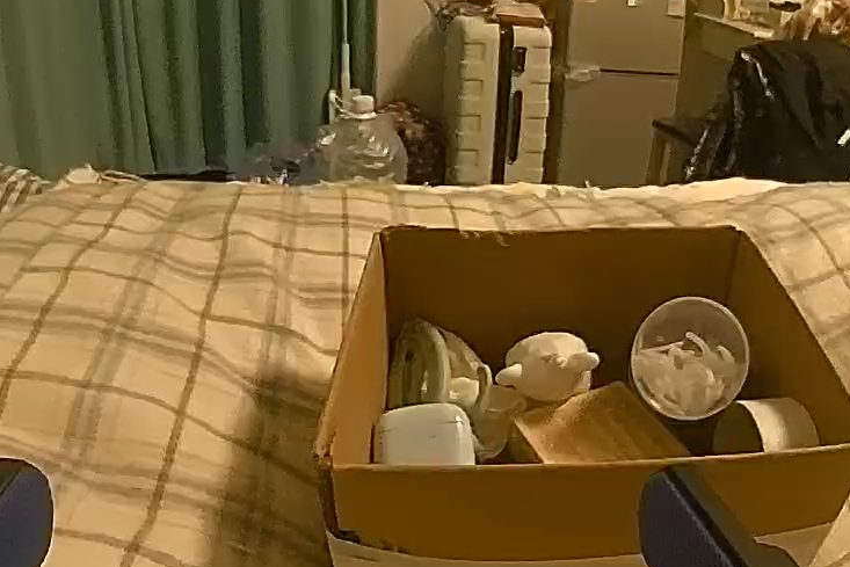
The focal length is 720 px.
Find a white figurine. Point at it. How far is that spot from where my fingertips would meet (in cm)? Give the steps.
Where the fingertips would meet: at (342, 448), depth: about 13.1 cm
White figurine: at (547, 368), depth: about 36.1 cm
Ahead = object depth - fingertip depth = 36.1 - 13.1 = 23.0 cm
Right of the fingertips: about 10.7 cm
Down from the fingertips: about 2.1 cm
Straight-line distance = sqrt(ahead^2 + right^2 + down^2) = sqrt(23.0^2 + 10.7^2 + 2.1^2) = 25.5 cm
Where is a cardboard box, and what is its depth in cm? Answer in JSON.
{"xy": [489, 540], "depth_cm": 24.4}
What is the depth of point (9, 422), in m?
0.32
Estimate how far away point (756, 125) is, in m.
1.37
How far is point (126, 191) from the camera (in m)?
0.62
